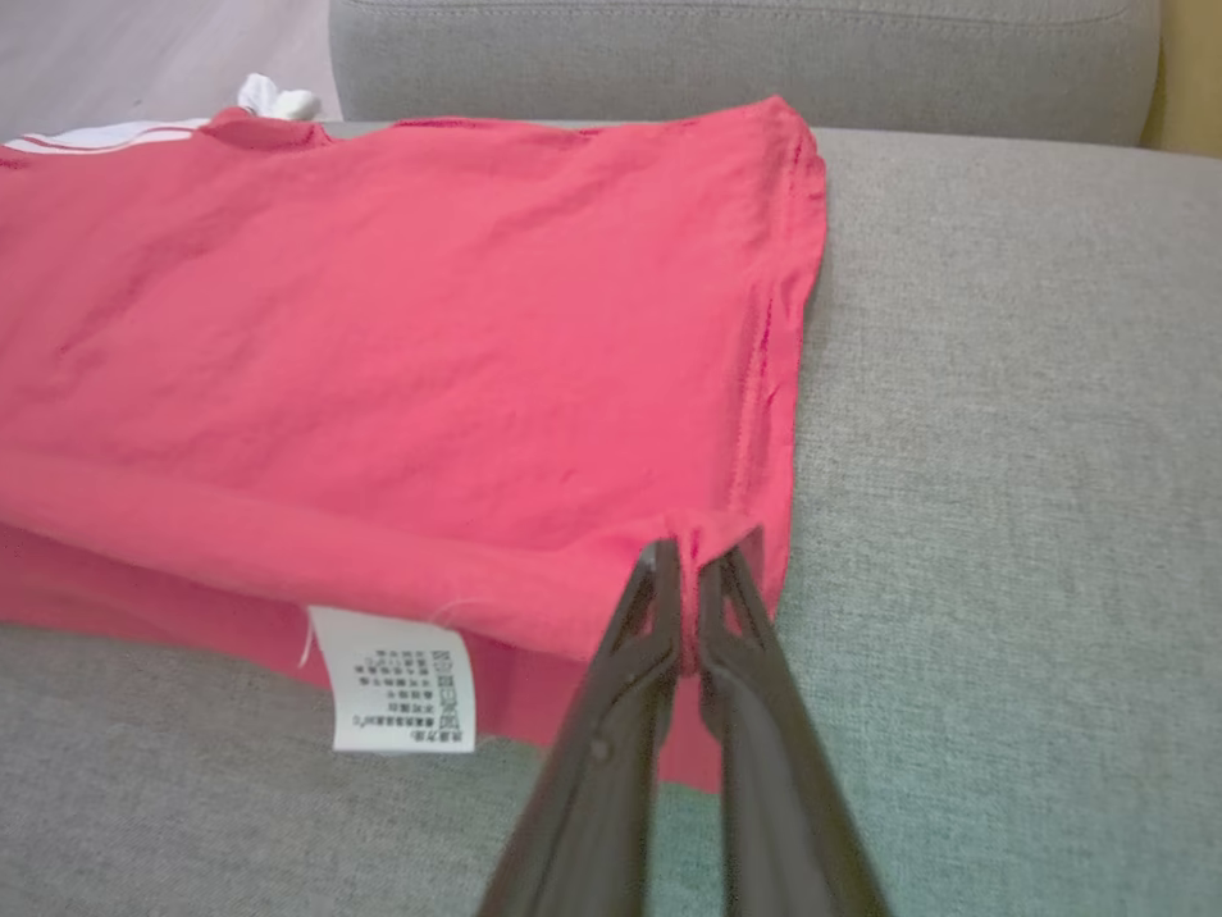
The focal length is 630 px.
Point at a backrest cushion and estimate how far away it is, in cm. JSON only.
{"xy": [744, 54], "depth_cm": 36.8}
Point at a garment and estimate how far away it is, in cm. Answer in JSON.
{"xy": [349, 342], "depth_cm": 20.5}
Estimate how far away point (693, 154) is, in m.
0.24
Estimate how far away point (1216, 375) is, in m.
0.19
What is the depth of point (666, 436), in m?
0.18
